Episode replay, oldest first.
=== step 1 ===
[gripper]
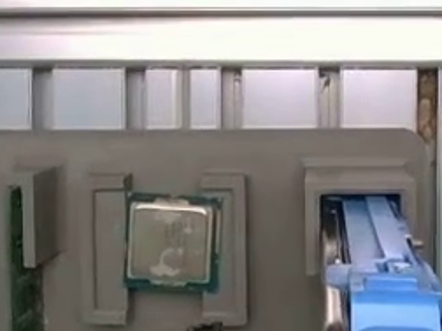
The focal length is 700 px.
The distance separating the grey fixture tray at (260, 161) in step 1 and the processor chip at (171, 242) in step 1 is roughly 4.6 cm.
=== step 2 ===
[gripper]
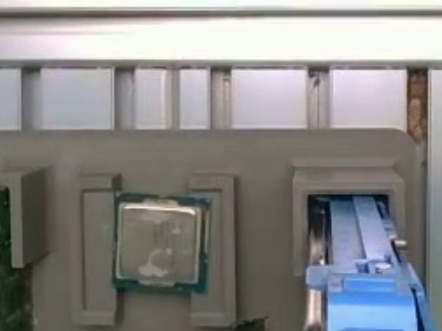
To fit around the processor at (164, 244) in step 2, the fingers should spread 3.6 cm.
